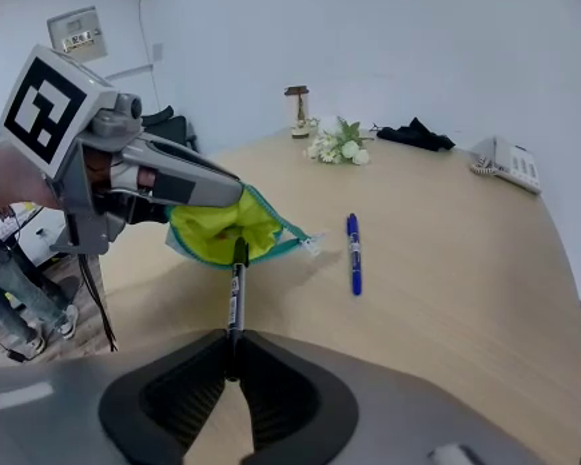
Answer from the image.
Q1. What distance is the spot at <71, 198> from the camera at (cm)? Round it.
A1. 8

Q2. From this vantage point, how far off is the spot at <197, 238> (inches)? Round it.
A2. 7

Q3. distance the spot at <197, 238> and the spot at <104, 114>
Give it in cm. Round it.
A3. 13

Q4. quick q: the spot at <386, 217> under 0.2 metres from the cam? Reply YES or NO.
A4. NO

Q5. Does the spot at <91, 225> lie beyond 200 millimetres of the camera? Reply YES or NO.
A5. NO

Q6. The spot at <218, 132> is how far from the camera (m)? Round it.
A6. 1.41

